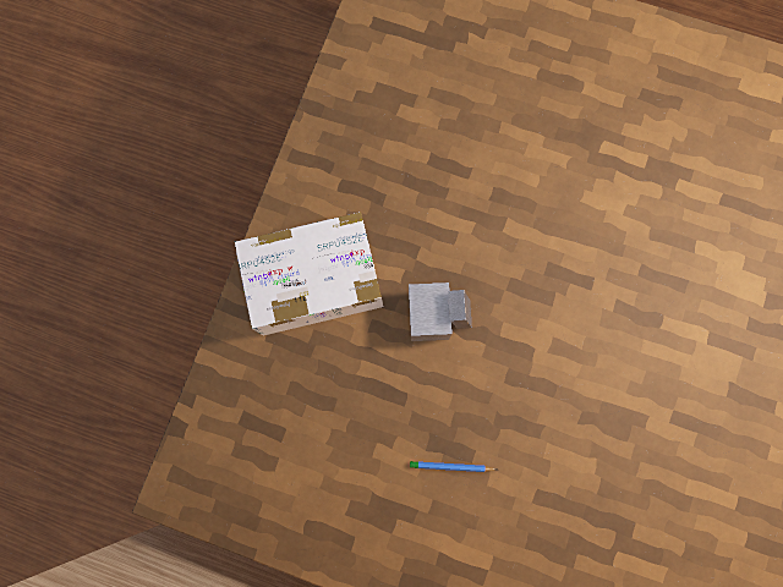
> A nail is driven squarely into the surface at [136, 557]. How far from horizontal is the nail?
around 0 degrees
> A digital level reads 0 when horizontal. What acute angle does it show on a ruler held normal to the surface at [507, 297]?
around 90 degrees
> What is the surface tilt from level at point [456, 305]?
around 11 degrees
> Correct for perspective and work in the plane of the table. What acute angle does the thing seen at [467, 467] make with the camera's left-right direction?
around 3 degrees
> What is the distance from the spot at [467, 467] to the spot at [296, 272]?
around 40.2 centimeters
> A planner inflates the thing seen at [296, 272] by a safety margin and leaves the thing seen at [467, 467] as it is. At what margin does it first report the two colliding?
around 24.9 centimeters
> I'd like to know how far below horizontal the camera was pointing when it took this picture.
around 79 degrees
